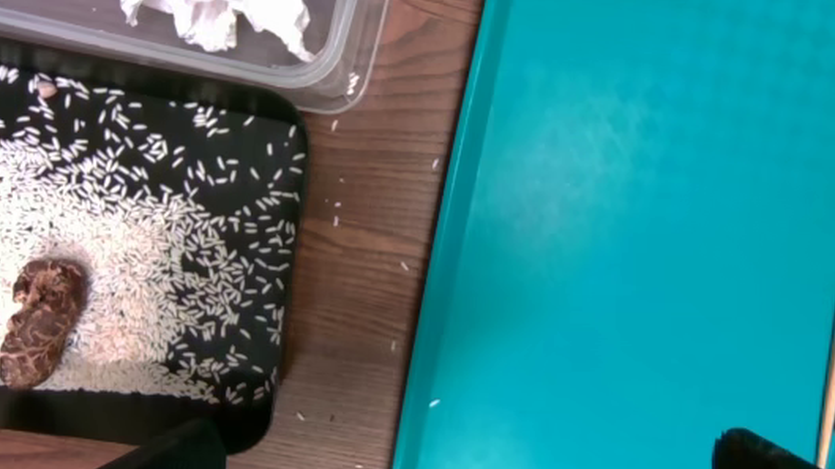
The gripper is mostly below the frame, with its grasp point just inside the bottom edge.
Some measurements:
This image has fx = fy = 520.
Estimate how far the white napkin at (193,10) sits to the left or right of the gripper tips. Tell me briefly. Just about 0.132 m to the left.
After going 0.1 m forward, am I still short of the white napkin at (193,10)? Yep
Find how much the white napkin at (193,10) is above or below the end effector axis, per the wrist camera. Tell me briefly. About 0.076 m up.
